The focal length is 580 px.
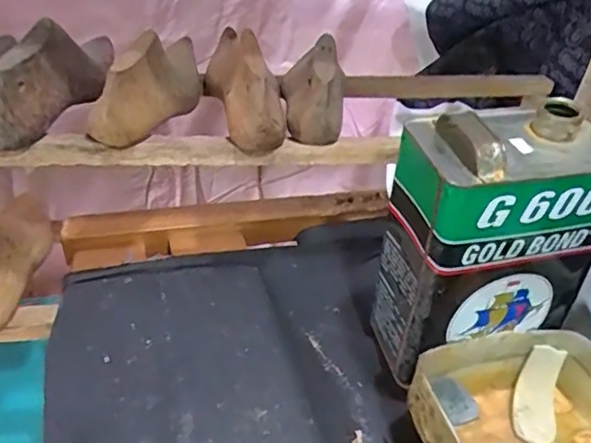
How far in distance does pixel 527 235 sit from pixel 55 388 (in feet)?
1.368

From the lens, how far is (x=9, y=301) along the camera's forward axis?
0.612 meters

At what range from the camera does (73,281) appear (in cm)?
64.4

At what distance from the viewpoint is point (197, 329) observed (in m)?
0.590

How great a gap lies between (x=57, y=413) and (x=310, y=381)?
0.739 feet

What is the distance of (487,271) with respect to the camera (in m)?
0.468

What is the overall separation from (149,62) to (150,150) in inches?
3.19

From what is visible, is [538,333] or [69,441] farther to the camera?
[538,333]

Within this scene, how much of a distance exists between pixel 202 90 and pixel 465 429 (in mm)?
455

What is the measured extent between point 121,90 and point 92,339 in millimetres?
238

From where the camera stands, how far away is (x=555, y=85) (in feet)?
2.566

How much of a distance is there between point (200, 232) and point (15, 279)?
8.18 inches

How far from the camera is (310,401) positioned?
0.535m

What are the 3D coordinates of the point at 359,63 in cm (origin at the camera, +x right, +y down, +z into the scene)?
(12.3, -30.5, 112.8)

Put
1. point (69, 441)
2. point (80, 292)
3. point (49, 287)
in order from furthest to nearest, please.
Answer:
point (49, 287) > point (80, 292) > point (69, 441)

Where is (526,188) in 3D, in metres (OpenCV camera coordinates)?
(0.169, -0.025, 0.422)

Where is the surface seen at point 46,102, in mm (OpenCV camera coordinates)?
(-225, -107, 537)

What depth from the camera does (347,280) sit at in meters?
0.678

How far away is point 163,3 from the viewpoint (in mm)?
978

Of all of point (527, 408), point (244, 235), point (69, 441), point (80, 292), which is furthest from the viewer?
point (244, 235)

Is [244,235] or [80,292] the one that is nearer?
[80,292]

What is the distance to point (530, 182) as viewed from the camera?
422 millimetres

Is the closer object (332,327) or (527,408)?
(527,408)
